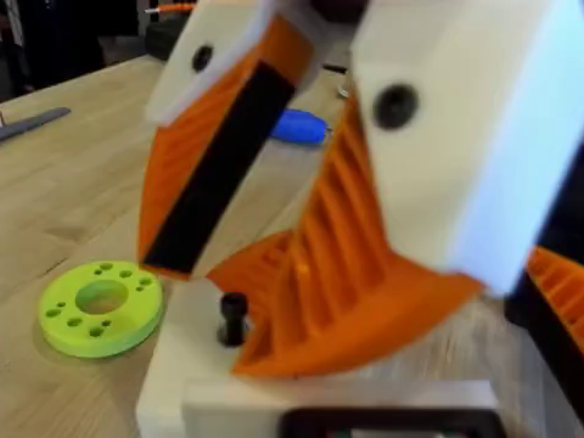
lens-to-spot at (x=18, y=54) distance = 96.9 inches
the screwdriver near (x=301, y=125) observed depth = 24.2 inches
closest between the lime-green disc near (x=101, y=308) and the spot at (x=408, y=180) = The spot at (x=408, y=180)
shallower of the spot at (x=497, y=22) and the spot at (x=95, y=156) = The spot at (x=497, y=22)
